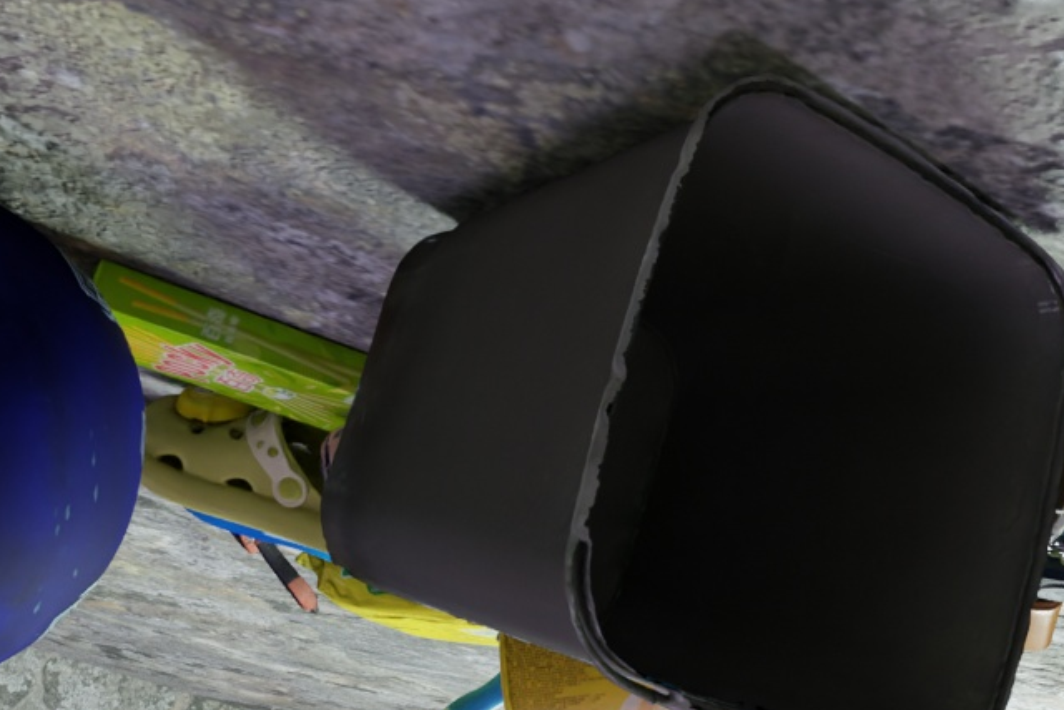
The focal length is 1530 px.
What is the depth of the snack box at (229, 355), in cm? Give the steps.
Edge pixels: (96, 289), (358, 383)
Actual size ≈ 14.8 cm
Size in pixels = √((358 - 96)² + (383 - 289)²) = 278 px
Depth = focal length · actual size / size in pixels = 1530 · 14.8 / 278 = 81.5 cm
